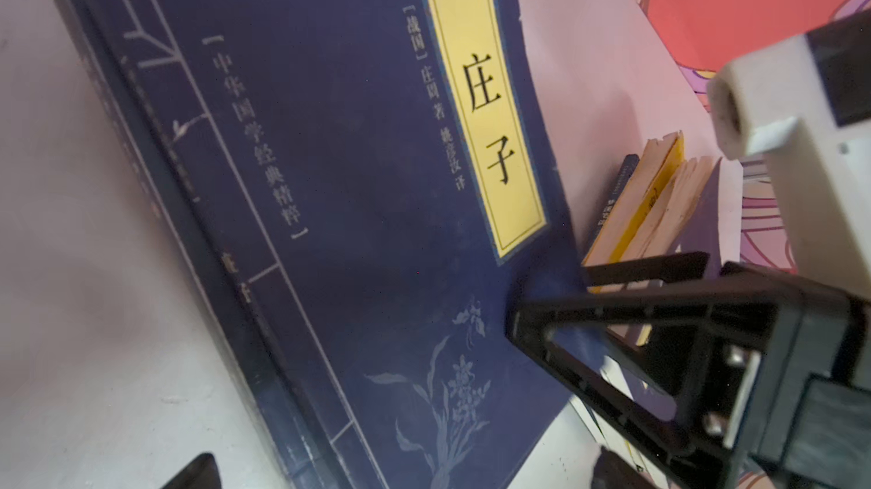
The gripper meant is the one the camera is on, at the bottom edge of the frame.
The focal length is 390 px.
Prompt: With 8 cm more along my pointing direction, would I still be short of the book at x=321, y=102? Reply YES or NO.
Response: NO

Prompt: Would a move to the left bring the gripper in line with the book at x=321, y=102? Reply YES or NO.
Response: YES

